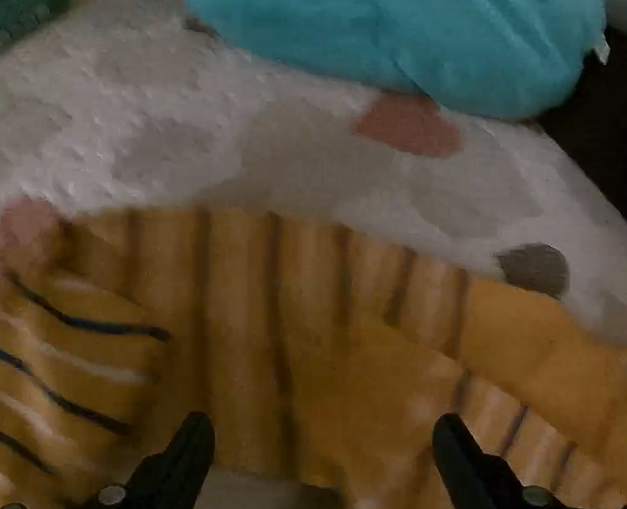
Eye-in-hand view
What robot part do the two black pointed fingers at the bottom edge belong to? Gripper
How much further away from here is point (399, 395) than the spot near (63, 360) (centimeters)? 3.5 centimetres
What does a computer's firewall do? Filters network traffic
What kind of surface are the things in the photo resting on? They are resting on a pale, textured covering with grey and pinkish patches.
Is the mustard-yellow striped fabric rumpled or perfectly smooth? Rumpled
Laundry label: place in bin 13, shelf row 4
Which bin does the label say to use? Bin 13
